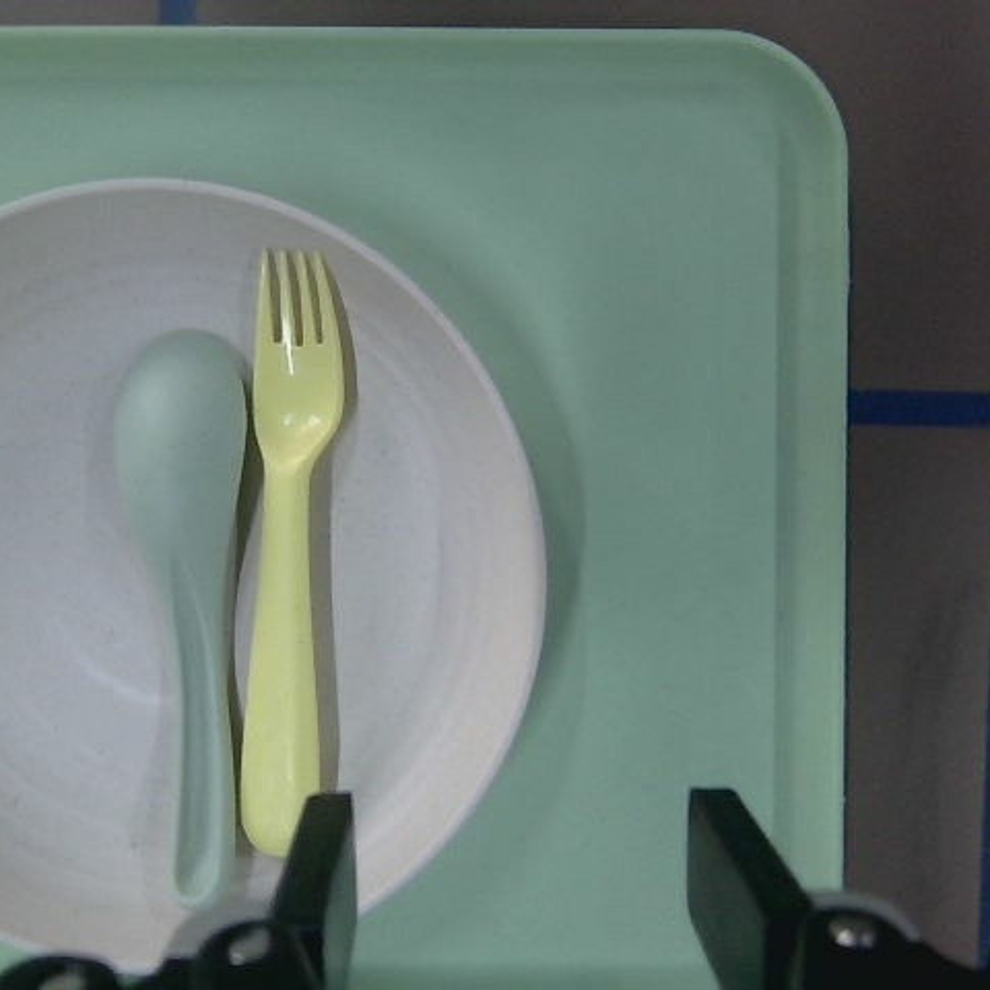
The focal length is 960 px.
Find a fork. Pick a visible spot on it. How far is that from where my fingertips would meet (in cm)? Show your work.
Where the fingertips would meet: at (519, 843), depth ≈ 16.0 cm
Fork: at (300, 335), depth ≈ 25.6 cm
Ahead = object depth - fingertip depth = 25.6 - 16.0 = 9.6 cm
Right of the fingertips ≈ -5.1 cm
Down from the fingertips ≈ -10.1 cm
Straight-line distance = √(ahead² + right² + down²) = √(9.6² + (-5.1)² + (-10.1)²) = 14.8 cm
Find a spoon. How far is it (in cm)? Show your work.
Pixel: (180, 423)
Edges: (180, 331), (180, 900)
Size in pixels = 900 - 331 = 569 px
Physical size ≈ 15.4 cm
Distance from the camera = focal length · physical size / size in pixels = 960 · 15.4 / 569 = 26.0 cm
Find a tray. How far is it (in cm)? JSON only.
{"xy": [615, 205], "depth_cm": 26.7}
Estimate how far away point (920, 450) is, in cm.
26.8
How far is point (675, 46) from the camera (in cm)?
26.2
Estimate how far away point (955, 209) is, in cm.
26.8
